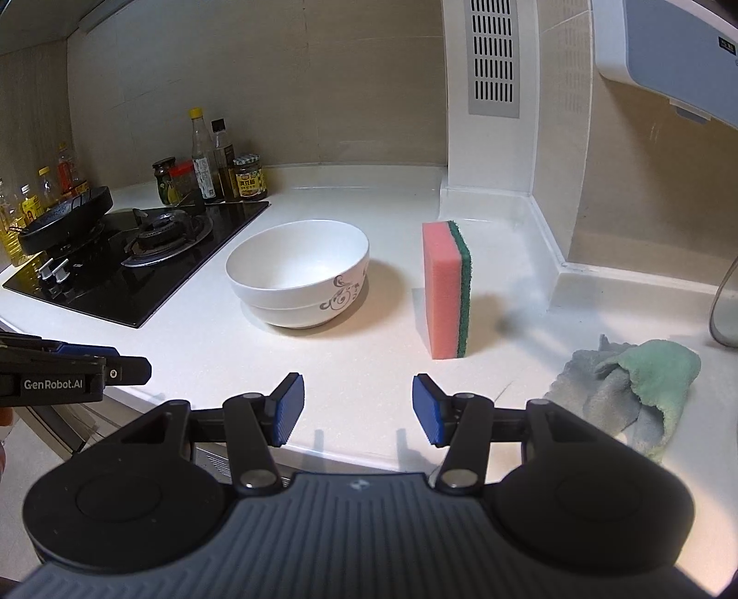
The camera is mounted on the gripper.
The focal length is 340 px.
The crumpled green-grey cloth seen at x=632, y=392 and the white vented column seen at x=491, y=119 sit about 44.9 centimeters from each other.
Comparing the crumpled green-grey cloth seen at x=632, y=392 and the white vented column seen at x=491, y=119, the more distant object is the white vented column.
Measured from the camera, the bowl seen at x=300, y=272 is 45.3 centimeters away.
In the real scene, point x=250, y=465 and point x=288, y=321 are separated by 29.2 centimeters, point to point.
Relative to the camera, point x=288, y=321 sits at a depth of 34.8 centimeters.
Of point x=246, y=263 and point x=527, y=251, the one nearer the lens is point x=246, y=263.
